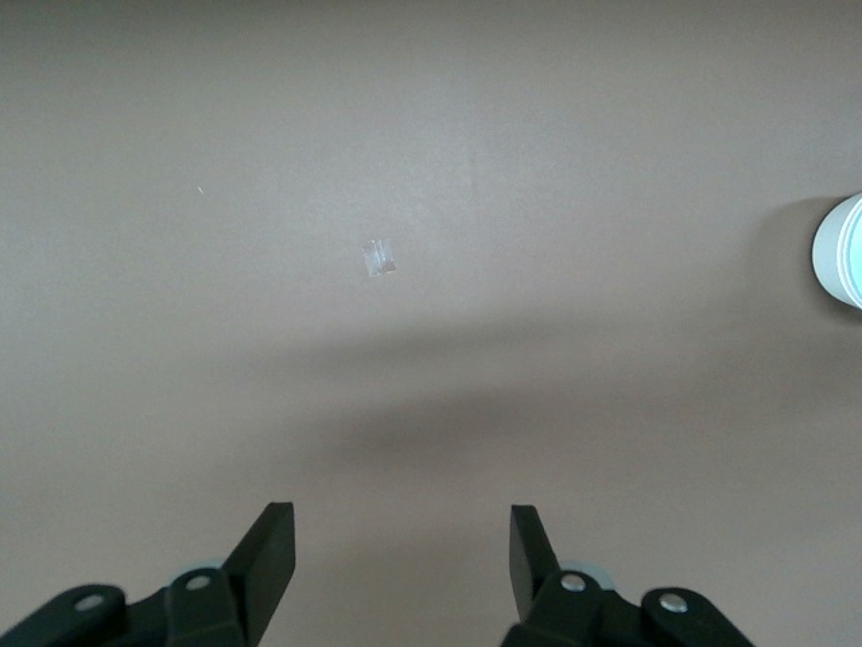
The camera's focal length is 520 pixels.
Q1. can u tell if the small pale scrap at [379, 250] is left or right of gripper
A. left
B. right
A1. A

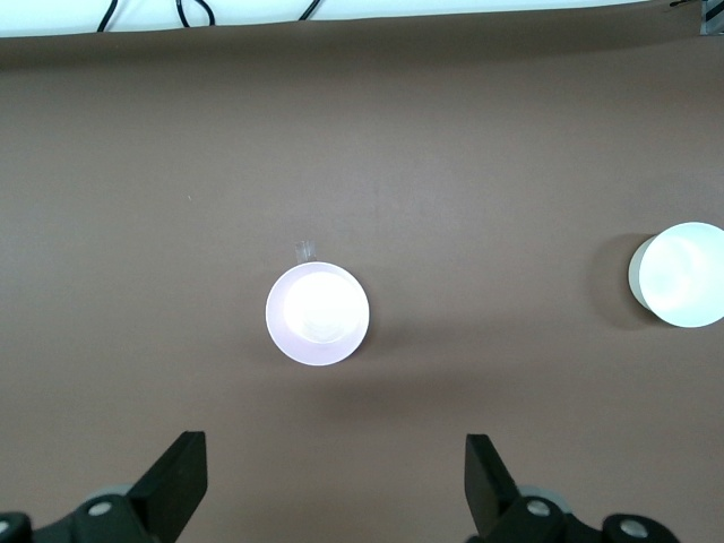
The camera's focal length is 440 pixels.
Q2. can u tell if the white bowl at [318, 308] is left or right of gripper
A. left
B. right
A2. A

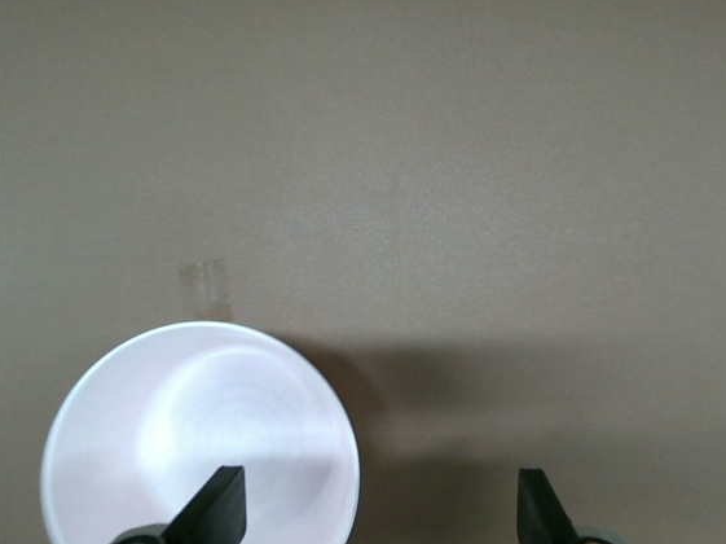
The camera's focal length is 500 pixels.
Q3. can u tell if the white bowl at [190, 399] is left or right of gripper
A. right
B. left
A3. B

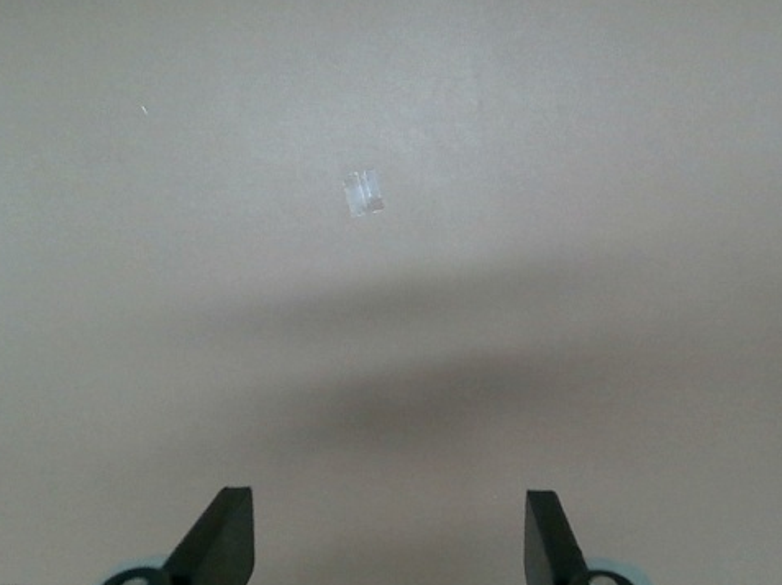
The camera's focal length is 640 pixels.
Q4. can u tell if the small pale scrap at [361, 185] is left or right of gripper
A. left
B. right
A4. A

